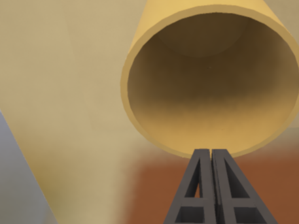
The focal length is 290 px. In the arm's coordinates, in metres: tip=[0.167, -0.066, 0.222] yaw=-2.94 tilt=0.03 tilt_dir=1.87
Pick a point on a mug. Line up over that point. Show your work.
Mug: at (210, 63)
Spot straight below the gripper: (196, 30)
Gap right in the picture ≈ 0.011 m
Gap up in the picture ≈ -0.023 m
Picture right, in the arm's axes = (cos(yaw), sin(yaw)) = (cos(-2.94), sin(-2.94)) = (-0.980, -0.200)
Picture up, in the arm's axes = (-sin(yaw), cos(yaw)) = (0.200, -0.980)
Move = gap right * picture right + gap up * picture up = 0.011 * (-0.980, -0.200) + (-0.023) * (0.200, -0.980) = (-0.015, 0.020) m
Goal = tip + move = (0.167, -0.066) + (-0.015, 0.020) = (0.152, -0.046) m
Distance to move = sqrt((-0.015)^2 + 0.020^2) = 0.025 m
Lined up before moving (within 0.02 m)? 0.025 >= 0.02, so no
